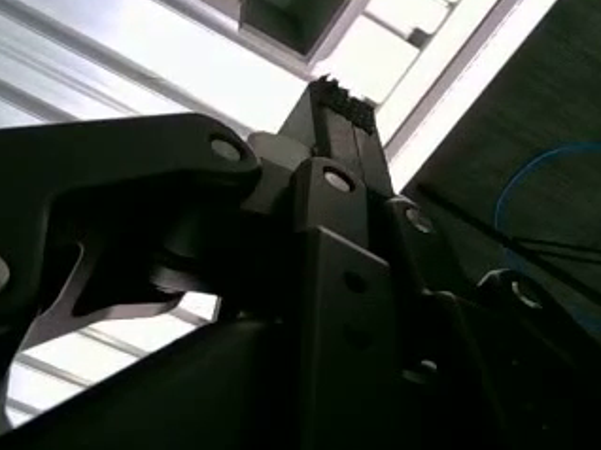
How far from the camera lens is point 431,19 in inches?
12.84

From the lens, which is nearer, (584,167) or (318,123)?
(318,123)

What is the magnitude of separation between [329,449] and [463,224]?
1384 millimetres

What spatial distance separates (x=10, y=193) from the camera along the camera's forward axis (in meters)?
0.086

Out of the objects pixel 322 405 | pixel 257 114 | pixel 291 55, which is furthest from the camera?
pixel 257 114

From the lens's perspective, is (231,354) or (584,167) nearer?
(231,354)

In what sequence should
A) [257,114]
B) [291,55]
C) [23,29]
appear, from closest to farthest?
[291,55], [23,29], [257,114]

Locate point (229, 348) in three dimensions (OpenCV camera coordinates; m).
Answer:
(-0.008, 0.014, 0.086)

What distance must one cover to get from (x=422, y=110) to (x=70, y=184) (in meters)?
0.275

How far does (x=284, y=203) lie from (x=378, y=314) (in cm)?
3.4

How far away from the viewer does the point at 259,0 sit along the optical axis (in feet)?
1.014

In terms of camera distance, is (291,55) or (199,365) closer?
(199,365)

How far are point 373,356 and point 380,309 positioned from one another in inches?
0.42

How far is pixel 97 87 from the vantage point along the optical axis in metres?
0.339

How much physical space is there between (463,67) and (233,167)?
24.7 cm

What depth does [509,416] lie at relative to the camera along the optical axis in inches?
3.38

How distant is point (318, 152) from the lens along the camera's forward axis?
0.145 metres

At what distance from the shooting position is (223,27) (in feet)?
1.050

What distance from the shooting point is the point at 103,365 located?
0.438 m

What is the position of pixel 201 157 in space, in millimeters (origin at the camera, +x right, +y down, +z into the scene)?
(-15, -10, 111)

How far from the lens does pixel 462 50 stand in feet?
1.097

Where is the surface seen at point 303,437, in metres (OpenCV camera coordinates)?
(0.000, 0.020, 0.070)

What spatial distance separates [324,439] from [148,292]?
5.8cm
